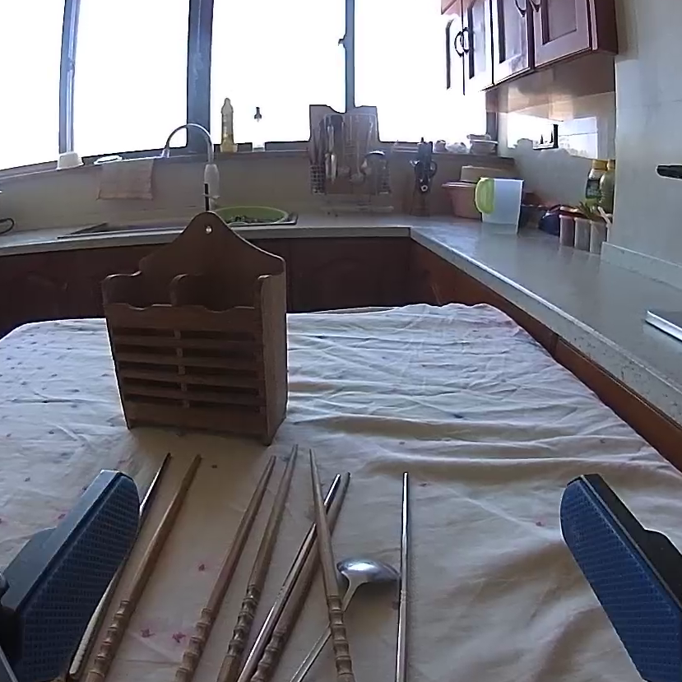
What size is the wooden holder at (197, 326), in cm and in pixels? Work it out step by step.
Real span ≈ 18.6 cm
Edge pixels: (193, 219), (195, 429)
Apparent span = √((195 - 193)² + (429 - 219)²) = 210 px
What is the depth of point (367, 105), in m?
1.886
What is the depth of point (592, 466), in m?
0.354
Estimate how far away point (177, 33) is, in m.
1.912
